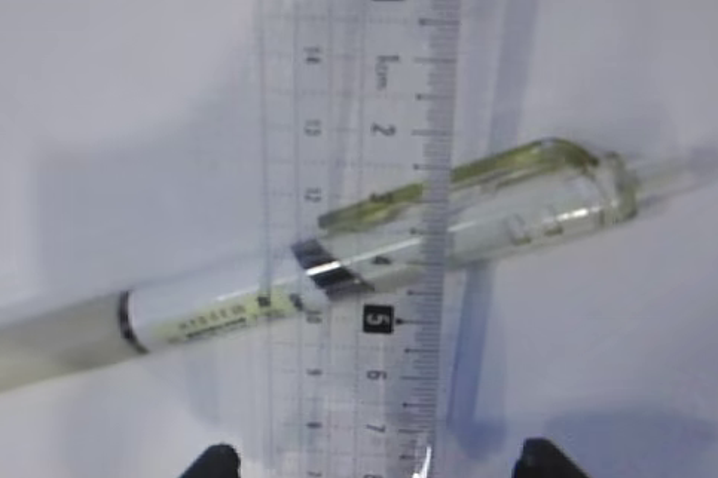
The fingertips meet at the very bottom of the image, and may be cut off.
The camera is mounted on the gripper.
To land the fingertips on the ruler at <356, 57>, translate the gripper 0.2cm to the left, 6.3cm up and 1.5cm forward.
